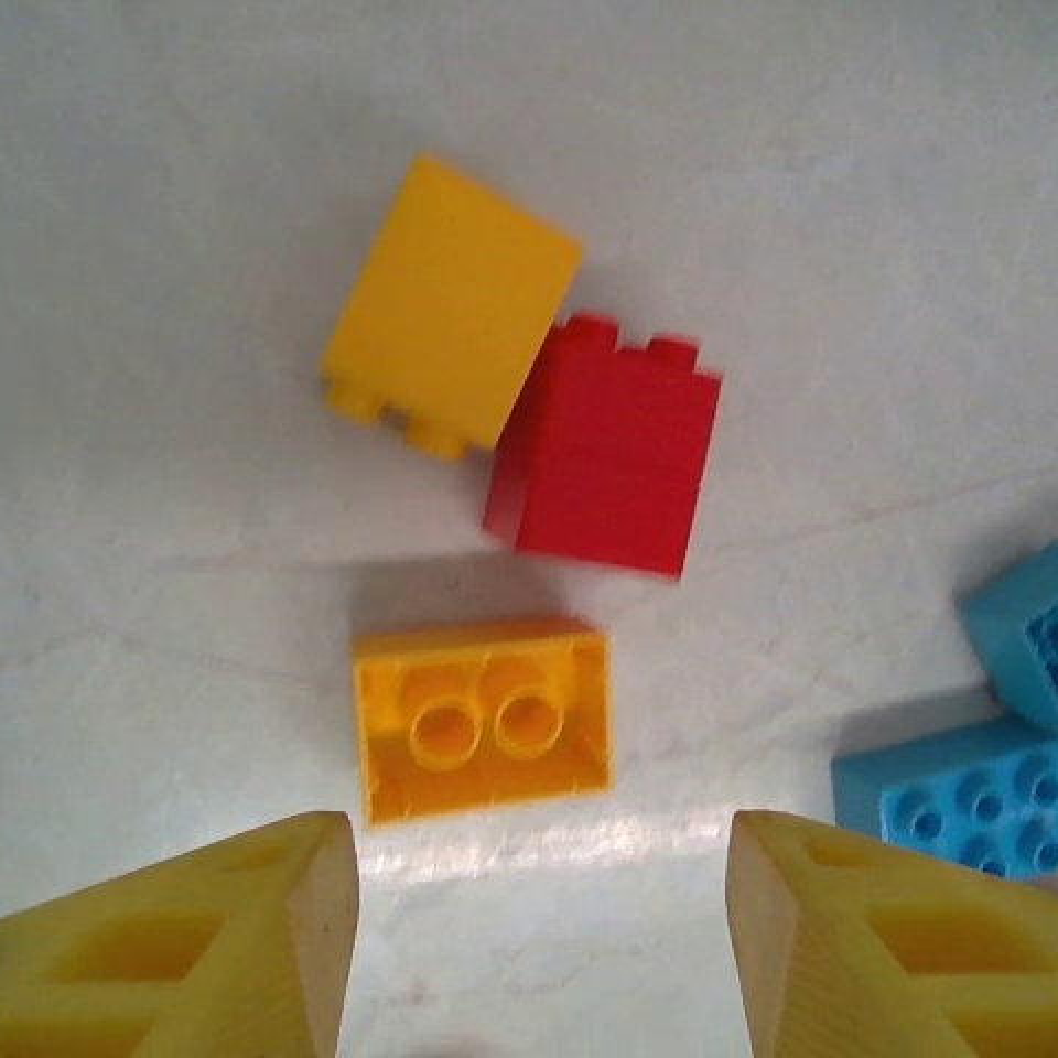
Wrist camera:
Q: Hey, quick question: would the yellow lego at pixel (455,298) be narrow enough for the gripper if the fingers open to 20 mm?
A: no
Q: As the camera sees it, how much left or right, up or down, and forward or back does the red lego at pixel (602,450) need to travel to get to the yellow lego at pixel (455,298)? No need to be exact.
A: left by 25 mm; up by 24 mm; back by 9 mm
